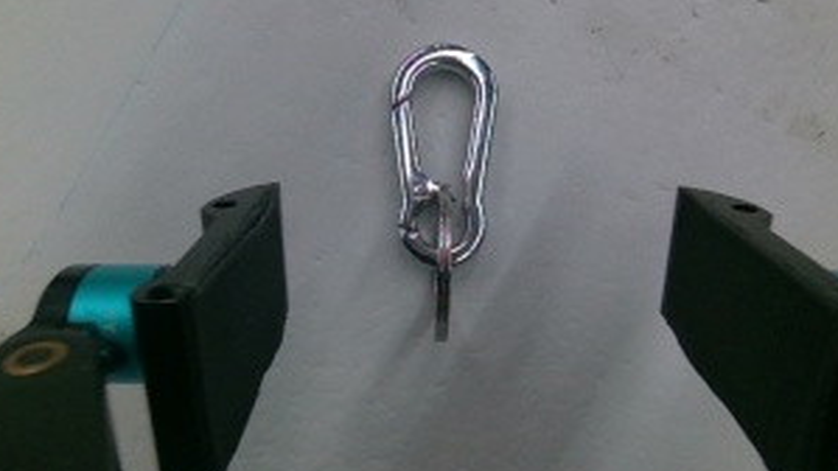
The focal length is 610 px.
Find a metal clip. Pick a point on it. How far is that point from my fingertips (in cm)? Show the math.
Where the fingertips would meet: pixel (469, 236), depth ≈ 11.4 cm
Metal clip: pixel (444, 57), depth ≈ 13.7 cm
Forward = object depth − fingertip depth = 13.7 − 11.4 = 2.3 cm
Right of the fingertips ≈ -0.4 cm
Down from the fingertips ≈ -3.9 cm
Total distance = √(forward² + right² + down²) = √(2.3² + (-0.4)² + (-3.9)²) = 4.5 cm
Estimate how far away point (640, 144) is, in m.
0.137
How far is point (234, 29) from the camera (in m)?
0.139
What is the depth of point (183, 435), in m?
0.070
